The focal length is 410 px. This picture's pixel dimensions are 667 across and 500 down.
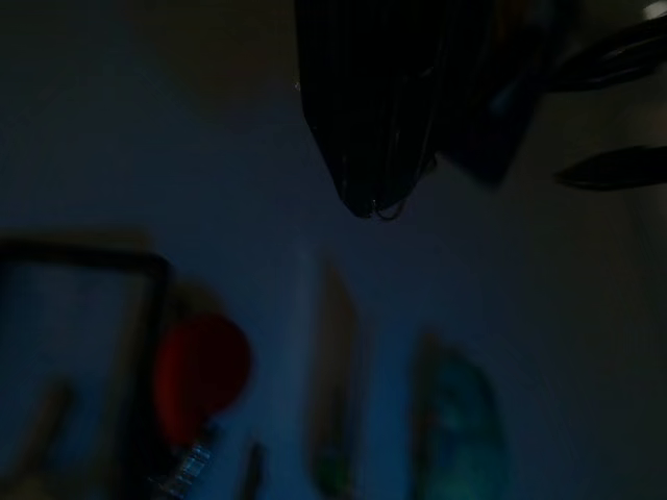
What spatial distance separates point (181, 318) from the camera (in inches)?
6.63

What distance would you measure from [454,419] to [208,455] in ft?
0.42

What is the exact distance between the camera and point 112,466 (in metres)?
0.14

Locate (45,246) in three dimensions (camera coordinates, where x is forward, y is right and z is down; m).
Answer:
(0.147, -0.103, -0.005)

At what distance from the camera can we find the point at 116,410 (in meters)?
0.14

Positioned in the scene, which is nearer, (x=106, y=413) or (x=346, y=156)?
(x=346, y=156)

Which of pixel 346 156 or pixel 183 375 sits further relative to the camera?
pixel 183 375

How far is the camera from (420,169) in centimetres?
8.5

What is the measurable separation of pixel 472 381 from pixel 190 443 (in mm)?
159

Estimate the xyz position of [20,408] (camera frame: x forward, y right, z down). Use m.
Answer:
(0.130, -0.099, 0.047)

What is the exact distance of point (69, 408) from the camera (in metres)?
0.14

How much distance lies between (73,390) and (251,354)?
6.1 cm

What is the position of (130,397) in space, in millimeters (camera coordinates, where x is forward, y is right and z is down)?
(144, -71, 48)

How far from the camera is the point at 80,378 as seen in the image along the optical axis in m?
0.14

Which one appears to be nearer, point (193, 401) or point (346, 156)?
point (346, 156)

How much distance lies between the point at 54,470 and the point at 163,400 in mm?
37

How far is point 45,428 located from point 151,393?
0.106 ft

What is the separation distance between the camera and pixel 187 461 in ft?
0.48

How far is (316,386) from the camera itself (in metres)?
0.19

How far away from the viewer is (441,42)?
0.209ft

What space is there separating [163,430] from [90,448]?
2.3 cm
